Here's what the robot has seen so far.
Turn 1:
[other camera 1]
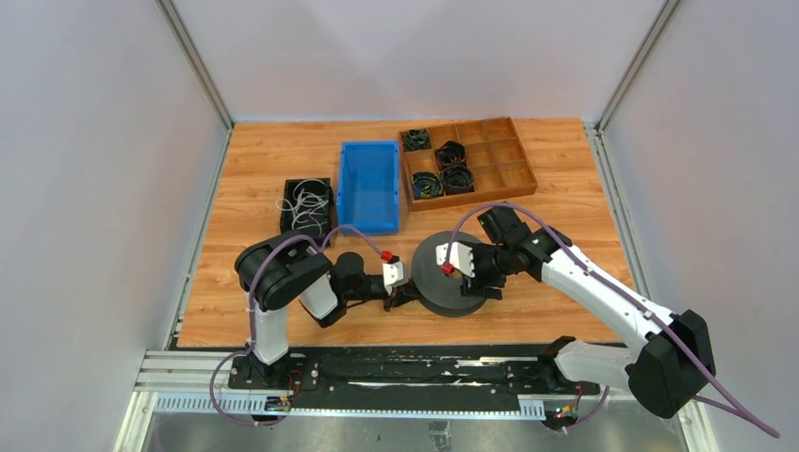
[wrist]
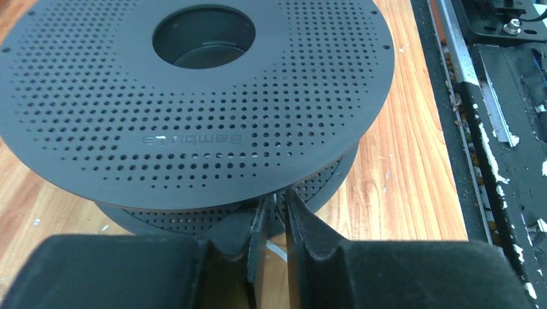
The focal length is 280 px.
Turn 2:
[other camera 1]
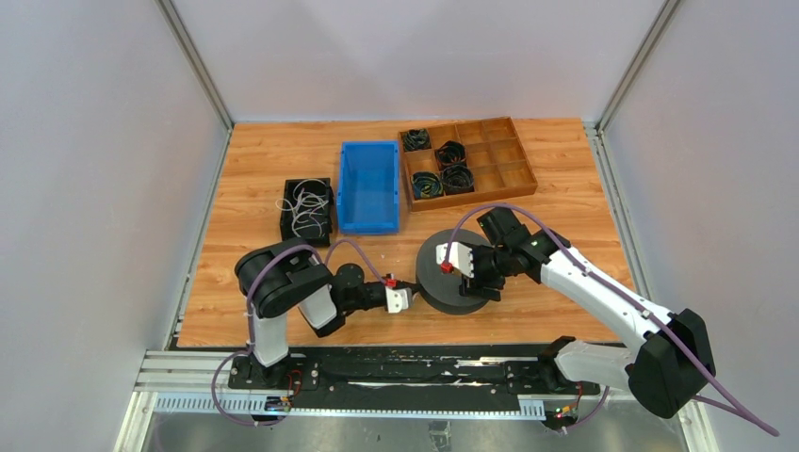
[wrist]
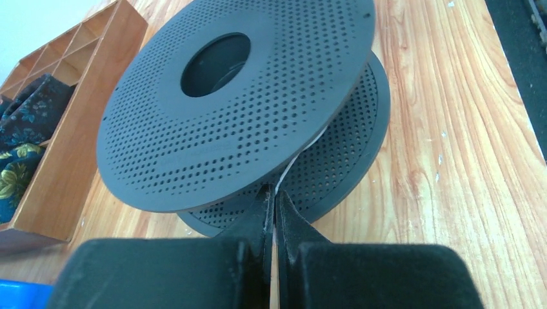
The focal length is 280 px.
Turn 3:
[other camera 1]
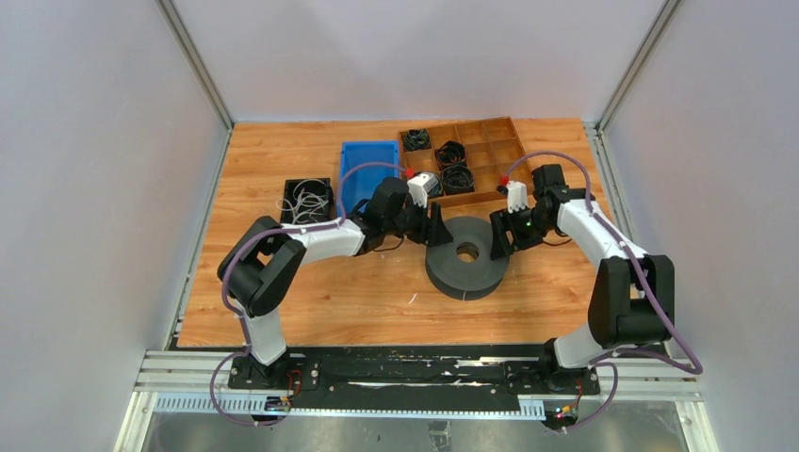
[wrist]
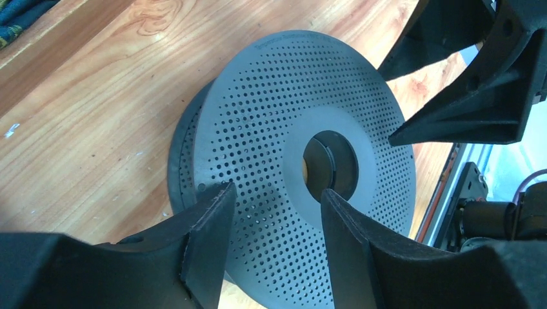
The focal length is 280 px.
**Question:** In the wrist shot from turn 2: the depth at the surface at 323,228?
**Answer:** 6.5 inches

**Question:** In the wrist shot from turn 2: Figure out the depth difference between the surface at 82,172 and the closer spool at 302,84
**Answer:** 6.1 inches

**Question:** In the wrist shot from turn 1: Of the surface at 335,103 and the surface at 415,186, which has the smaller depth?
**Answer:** the surface at 335,103

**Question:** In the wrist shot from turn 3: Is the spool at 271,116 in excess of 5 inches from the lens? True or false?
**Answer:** true

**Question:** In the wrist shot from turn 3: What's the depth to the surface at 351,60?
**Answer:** 8.8 inches

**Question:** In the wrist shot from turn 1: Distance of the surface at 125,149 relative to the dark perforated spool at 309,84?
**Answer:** 3.3 inches

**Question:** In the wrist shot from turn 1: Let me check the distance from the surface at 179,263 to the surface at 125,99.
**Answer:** 4.4 inches

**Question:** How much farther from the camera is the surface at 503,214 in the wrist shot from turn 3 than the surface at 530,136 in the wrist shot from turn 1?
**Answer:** 6.1 inches

